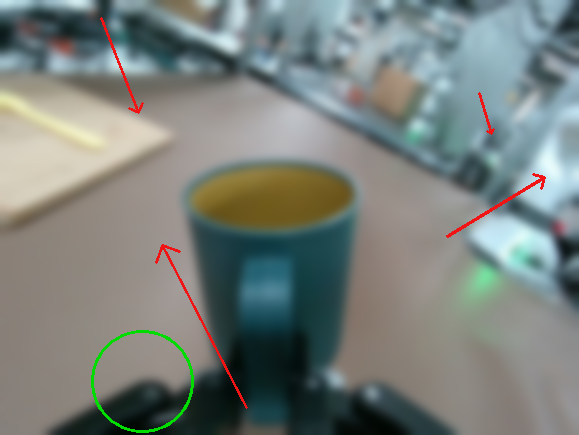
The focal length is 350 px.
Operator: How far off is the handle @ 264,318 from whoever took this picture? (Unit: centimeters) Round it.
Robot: 11
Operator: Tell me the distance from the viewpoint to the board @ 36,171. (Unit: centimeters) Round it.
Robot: 36
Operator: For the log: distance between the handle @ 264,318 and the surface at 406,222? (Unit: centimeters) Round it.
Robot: 73
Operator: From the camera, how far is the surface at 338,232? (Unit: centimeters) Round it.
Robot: 13
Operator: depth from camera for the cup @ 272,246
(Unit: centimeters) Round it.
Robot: 12
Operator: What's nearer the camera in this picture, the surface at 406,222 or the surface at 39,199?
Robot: surface at 39,199
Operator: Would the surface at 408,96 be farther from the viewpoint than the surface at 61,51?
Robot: yes
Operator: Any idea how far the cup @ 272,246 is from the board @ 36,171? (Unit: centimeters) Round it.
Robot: 36
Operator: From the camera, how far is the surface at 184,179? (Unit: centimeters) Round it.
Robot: 51
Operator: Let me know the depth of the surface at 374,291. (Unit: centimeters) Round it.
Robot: 48
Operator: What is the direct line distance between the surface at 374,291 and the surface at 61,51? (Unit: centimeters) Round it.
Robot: 78
